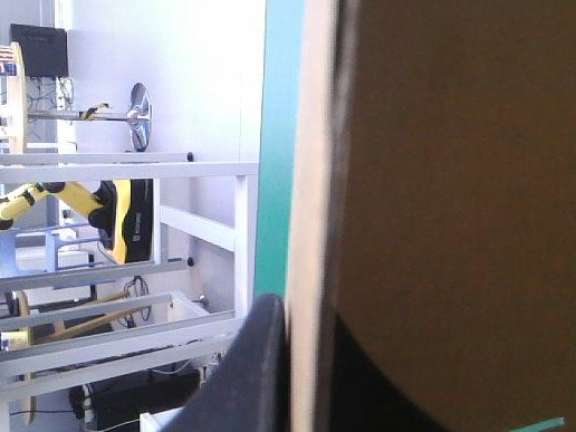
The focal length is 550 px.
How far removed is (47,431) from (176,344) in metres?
1.070

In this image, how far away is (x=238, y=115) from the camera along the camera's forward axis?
248.1cm

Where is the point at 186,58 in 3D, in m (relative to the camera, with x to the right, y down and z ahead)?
(-0.535, -0.836, 2.892)

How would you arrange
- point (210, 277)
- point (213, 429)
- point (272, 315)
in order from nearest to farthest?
point (213, 429) → point (272, 315) → point (210, 277)

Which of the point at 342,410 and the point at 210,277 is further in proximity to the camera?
the point at 210,277

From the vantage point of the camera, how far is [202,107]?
2787 mm

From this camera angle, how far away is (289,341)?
0.107 metres

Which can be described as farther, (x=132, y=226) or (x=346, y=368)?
(x=132, y=226)

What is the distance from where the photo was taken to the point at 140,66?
345.8cm

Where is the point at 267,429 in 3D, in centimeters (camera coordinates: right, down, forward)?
(-0.3, 2.7, 7.2)

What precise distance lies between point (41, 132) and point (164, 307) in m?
2.006

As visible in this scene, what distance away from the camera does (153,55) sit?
3274mm

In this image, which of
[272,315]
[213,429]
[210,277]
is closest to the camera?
[213,429]

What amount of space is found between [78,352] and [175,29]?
1.723 metres

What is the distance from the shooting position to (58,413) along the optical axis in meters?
3.092

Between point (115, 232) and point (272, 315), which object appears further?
point (115, 232)

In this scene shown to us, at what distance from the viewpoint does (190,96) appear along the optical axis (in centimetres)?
289.1

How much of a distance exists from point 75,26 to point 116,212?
2146mm

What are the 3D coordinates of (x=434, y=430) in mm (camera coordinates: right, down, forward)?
(18, 26, 70)

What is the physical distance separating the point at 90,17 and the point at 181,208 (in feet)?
6.844

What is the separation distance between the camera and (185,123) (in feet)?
9.744

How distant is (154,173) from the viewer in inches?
80.13
